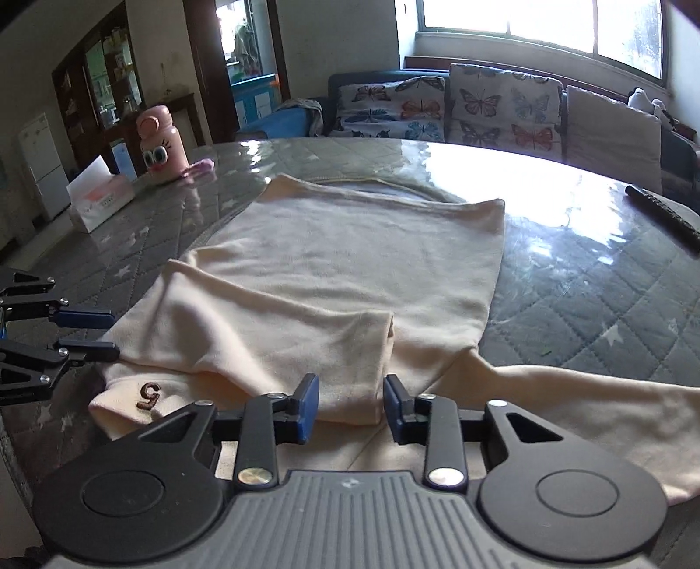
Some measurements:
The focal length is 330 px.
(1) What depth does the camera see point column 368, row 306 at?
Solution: approximately 0.238 meters
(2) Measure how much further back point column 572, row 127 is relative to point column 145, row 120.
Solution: approximately 0.777 meters
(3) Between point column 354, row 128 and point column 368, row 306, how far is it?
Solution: approximately 1.589 meters
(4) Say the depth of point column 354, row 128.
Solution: approximately 1.532 meters
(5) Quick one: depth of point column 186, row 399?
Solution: approximately 0.176 meters
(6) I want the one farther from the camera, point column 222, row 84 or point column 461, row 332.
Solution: point column 222, row 84
